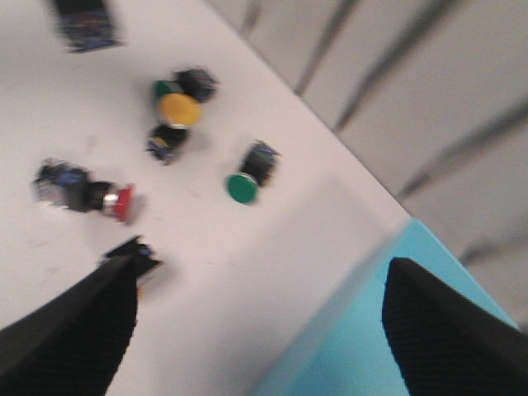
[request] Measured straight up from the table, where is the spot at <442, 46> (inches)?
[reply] Its height is 8.0 in.
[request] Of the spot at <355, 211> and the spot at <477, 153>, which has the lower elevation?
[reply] It's the spot at <355, 211>.
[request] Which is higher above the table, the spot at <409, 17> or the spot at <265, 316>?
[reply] The spot at <409, 17> is higher.
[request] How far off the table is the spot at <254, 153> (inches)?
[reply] It's 1.2 in up.
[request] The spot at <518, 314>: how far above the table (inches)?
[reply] Its height is 0.8 in.
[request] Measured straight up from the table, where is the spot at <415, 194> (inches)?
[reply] Its height is 1.3 in.
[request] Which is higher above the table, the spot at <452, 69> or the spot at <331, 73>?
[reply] It's the spot at <452, 69>.
